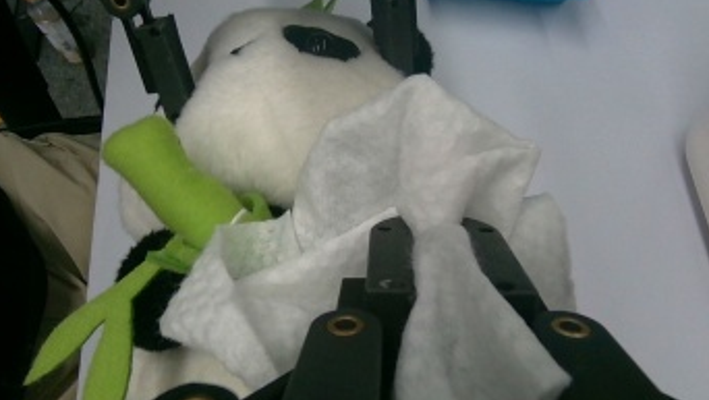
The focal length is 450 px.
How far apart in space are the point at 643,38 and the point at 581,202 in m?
0.145

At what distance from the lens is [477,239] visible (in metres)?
0.101

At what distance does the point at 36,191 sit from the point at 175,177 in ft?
0.995

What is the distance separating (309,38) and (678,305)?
0.728 feet

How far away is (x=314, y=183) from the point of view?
118mm

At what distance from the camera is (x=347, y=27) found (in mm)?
178

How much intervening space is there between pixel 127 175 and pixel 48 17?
3.954ft

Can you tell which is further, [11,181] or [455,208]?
[11,181]

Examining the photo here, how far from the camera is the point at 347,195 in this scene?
122 mm

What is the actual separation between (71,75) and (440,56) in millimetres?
1168

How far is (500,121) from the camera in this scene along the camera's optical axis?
0.270 m

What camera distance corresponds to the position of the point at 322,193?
119 millimetres

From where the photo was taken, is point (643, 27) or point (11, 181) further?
point (11, 181)

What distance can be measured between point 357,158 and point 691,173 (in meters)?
0.230

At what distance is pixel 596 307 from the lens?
219mm

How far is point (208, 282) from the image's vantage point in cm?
9.6

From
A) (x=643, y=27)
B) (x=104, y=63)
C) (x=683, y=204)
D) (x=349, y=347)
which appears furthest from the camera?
(x=104, y=63)

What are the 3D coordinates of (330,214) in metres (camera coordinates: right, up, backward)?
(-0.006, -0.004, -0.120)

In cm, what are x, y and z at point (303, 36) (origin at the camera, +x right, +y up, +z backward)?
(-1.8, 5.8, -16.3)

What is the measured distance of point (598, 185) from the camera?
0.250m

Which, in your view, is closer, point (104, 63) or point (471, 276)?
point (471, 276)

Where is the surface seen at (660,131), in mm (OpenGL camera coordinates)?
(189, 43, -267)

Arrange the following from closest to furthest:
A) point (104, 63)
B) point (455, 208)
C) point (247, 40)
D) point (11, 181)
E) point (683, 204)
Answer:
point (455, 208), point (247, 40), point (683, 204), point (11, 181), point (104, 63)
